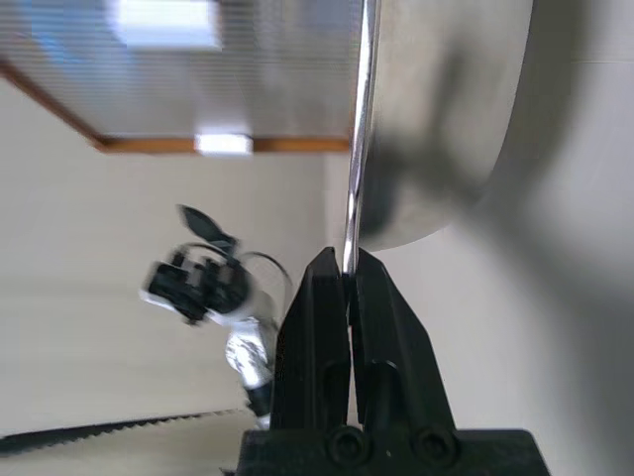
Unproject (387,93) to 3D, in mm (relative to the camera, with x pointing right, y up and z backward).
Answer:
(18, 34, -94)

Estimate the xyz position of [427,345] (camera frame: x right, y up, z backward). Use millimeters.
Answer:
(22, -20, -73)

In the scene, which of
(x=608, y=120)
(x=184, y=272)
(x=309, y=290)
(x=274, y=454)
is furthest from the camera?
(x=184, y=272)

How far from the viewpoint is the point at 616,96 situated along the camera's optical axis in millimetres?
120

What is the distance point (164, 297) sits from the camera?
1.294 ft

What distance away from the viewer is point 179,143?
1.431ft

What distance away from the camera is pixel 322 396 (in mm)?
67

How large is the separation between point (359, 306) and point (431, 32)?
0.064m

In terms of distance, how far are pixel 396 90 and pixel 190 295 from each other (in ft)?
1.138

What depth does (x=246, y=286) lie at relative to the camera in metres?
0.434

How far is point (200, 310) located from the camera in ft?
1.322

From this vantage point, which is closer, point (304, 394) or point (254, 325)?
point (304, 394)

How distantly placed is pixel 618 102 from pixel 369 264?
97 millimetres

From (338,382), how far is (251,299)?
0.378 metres

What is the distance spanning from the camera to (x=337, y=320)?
0.076 metres

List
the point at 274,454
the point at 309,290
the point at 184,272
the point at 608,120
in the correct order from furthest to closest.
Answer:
the point at 184,272, the point at 608,120, the point at 309,290, the point at 274,454

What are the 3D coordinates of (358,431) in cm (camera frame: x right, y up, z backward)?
(0.7, -2.9, -5.8)

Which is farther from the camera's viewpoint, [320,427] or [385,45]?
[385,45]

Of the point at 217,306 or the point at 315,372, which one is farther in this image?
the point at 217,306

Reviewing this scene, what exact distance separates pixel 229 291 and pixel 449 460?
37.4 cm

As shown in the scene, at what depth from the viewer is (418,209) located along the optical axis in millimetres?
120

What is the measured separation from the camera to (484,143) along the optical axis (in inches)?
4.41
